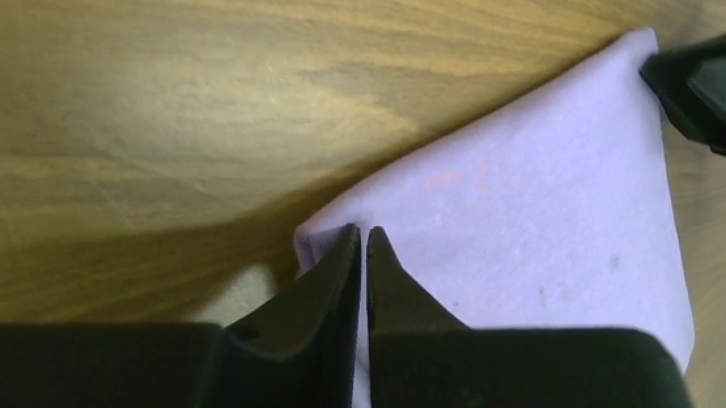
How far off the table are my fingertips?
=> The tips are 0.018 m up.
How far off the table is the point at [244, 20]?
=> It's 0.000 m up.
